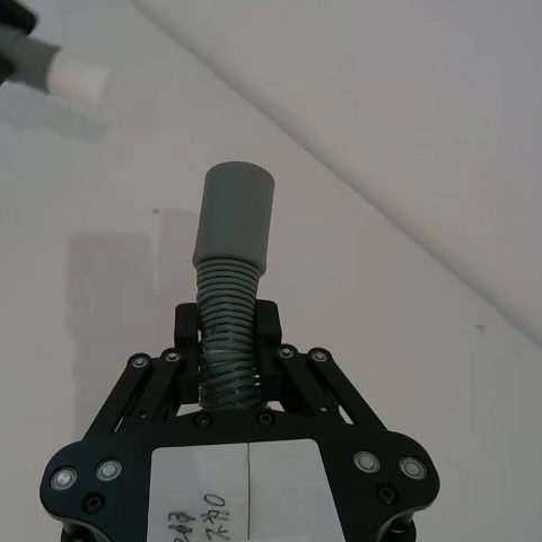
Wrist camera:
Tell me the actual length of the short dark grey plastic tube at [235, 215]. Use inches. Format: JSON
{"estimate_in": 1.5}
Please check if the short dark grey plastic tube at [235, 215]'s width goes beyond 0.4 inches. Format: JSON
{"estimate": true}
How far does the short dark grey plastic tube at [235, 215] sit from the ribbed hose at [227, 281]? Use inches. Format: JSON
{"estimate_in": 1.0}
